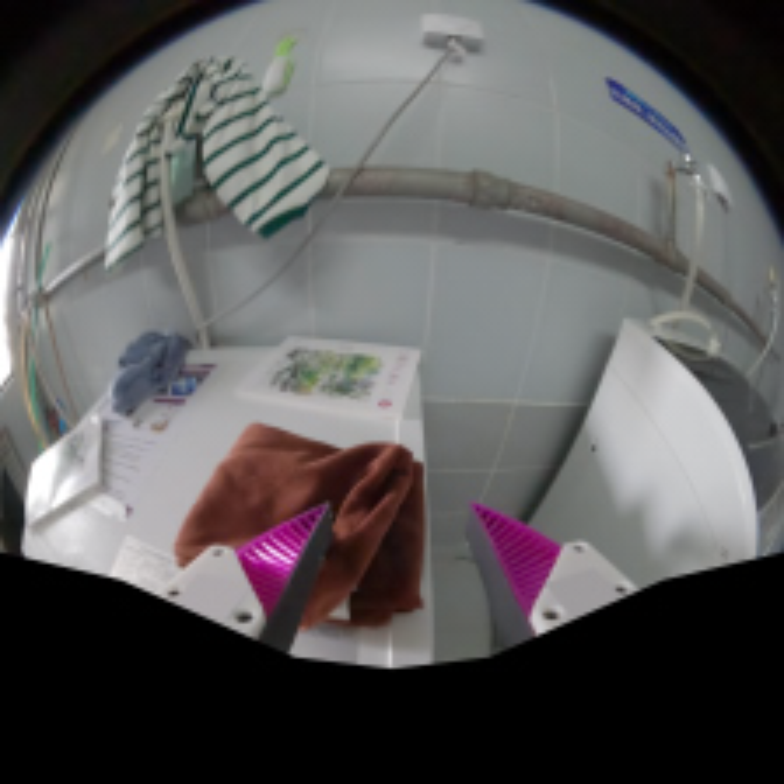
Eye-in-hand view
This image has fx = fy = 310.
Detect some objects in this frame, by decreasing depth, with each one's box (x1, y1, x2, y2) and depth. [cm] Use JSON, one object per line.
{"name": "white hose", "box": [161, 119, 210, 350], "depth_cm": 44.0}
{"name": "blue-gray cloth", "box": [112, 332, 192, 416], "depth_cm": 39.7}
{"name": "gray pipe", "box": [46, 168, 766, 346], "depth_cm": 31.0}
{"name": "brown cloth", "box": [175, 424, 424, 626], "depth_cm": 23.1}

